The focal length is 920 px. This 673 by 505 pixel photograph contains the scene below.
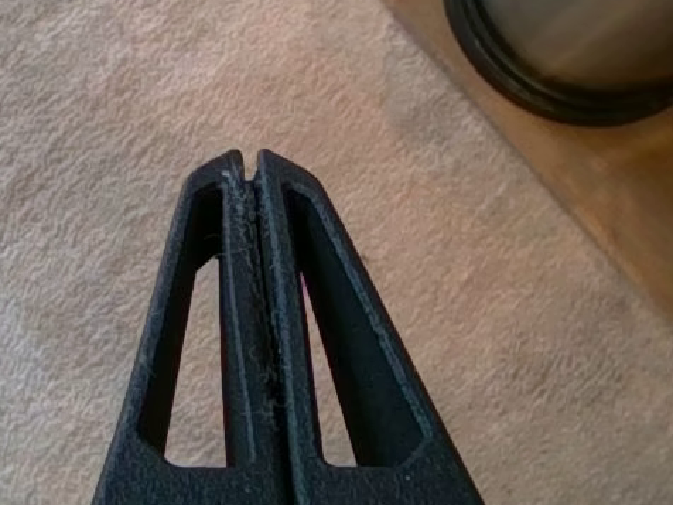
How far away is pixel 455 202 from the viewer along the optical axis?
73.6cm

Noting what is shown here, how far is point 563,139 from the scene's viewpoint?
0.761m

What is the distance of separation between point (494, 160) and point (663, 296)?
6.41 inches

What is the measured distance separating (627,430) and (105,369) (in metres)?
0.389

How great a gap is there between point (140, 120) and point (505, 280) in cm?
30.3

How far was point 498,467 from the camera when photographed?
0.709 metres

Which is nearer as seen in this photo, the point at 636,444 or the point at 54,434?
the point at 54,434

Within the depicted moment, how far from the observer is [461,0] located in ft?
2.454

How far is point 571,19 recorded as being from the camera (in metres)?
0.667

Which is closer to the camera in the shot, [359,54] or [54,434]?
[54,434]

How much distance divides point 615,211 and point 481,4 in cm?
19.0

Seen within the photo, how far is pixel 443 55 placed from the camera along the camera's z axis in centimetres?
75.5

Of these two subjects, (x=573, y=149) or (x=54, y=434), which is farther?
(x=573, y=149)

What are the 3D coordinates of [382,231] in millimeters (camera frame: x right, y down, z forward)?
(31, -15, 720)

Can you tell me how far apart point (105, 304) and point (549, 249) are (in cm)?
34.0

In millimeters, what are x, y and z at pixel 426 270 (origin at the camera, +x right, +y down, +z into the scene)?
(63, 14, 722)

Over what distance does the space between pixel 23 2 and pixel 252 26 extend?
7.15 inches

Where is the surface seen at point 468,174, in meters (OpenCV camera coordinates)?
(0.097, -0.059, 0.741)

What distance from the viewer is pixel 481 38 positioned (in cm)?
74.3

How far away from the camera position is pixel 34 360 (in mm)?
652

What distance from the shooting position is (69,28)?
69.5 centimetres
